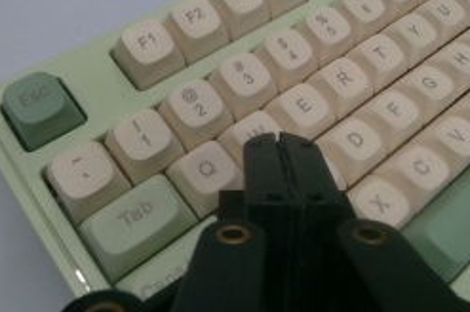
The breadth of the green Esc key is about two centimetres.
